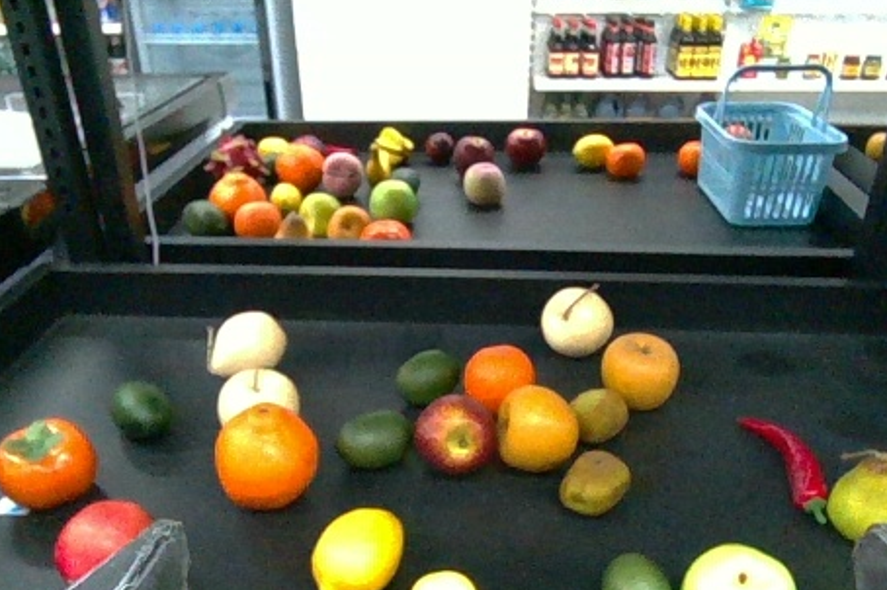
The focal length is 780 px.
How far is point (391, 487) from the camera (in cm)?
76.8
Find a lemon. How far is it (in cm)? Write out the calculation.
Location: (358, 553)
Endpoints: (311, 556), (403, 556)
Apparent size = 403 − 311 = 92 px
Physical size ≈ 7.5 cm
Depth = focal length × physical size ÷ apparent size = 780 × 7.5 ÷ 92 = 63.6 cm
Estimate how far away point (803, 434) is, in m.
0.844
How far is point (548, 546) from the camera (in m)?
0.696
